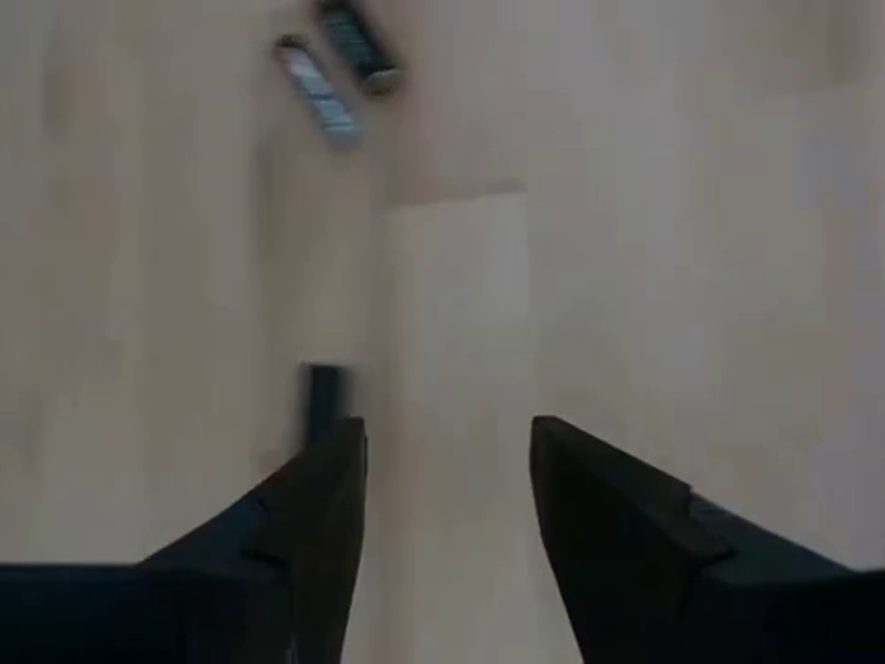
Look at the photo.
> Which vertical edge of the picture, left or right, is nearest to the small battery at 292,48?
Left.
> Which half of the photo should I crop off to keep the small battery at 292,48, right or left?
Right.
